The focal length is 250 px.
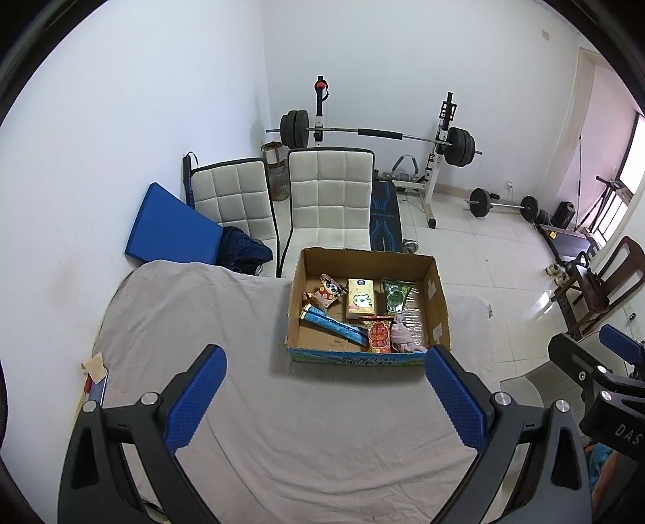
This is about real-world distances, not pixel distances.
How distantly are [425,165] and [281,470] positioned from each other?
7.806 feet

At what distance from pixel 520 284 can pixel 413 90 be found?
6.002 ft

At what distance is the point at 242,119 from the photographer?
4.658ft

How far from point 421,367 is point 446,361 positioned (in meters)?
0.524

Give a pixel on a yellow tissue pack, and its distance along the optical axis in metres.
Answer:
(360, 298), 0.618 metres

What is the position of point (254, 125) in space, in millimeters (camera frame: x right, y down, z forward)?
(-535, -1164, 1625)

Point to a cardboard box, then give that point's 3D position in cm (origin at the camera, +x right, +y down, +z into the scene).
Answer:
(437, 298), at (27.2, 5.7, 54.4)

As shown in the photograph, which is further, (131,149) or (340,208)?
(340,208)

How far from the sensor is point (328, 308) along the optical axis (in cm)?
64.7

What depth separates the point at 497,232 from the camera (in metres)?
1.950

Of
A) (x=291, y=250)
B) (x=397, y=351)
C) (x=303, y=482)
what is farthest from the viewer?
(x=291, y=250)

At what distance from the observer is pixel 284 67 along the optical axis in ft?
4.905

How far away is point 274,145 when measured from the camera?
181.3 cm

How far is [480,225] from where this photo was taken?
78.60 inches

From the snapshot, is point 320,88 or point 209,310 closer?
point 209,310

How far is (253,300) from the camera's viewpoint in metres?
0.667

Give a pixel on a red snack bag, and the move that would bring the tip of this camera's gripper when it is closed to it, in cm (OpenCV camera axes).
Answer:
[379, 333], offset (12.9, 10.0, 42.1)

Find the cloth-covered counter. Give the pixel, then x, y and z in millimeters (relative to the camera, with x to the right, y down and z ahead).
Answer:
(202, 323), at (-332, 132, 611)

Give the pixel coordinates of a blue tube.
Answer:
[335,325]

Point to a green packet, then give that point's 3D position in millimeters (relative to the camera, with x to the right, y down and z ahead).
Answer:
(397, 294), at (185, 50, 600)

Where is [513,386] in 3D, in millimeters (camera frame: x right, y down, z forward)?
(801, 472, 735)

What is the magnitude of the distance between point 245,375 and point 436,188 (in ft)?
8.047

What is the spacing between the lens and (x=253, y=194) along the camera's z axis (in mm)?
1108
